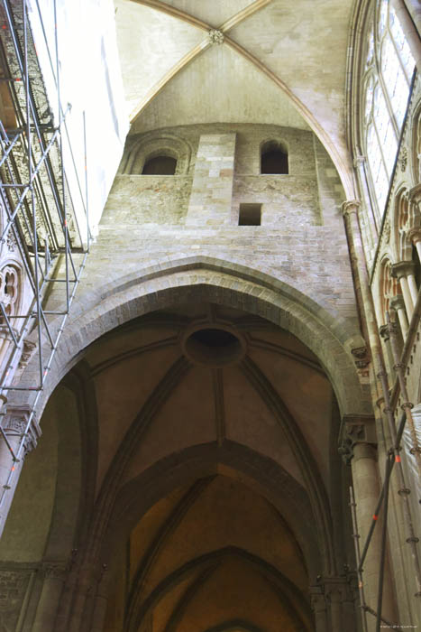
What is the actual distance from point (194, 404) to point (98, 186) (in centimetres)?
525

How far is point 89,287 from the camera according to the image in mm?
9164

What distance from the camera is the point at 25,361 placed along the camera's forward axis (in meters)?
7.91

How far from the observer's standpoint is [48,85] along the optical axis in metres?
7.72

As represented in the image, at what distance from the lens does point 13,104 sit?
7.08 meters

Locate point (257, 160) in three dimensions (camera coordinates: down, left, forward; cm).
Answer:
(-311, -94, 1255)

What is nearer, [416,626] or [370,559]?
[416,626]

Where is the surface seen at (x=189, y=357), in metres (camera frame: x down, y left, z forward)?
(0.84, 0.42, 12.84)

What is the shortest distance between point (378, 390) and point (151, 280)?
3855mm

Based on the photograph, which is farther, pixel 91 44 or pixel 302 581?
pixel 302 581

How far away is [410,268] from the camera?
7.00m

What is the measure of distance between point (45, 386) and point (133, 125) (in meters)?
7.73

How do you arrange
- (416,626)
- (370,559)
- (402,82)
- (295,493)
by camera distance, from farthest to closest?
(295,493), (402,82), (370,559), (416,626)

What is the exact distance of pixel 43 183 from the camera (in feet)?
27.8

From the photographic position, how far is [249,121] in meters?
13.7

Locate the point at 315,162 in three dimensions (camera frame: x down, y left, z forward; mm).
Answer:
(-2925, -2019, 12008)

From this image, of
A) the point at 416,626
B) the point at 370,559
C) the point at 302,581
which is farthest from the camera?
the point at 302,581

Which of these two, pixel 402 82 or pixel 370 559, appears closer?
pixel 370 559

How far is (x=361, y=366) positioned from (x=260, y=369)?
17.3 feet

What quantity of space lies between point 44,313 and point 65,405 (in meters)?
3.86

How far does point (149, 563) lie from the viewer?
15.4 meters

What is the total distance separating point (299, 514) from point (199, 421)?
9.42ft

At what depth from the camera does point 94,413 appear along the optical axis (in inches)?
489
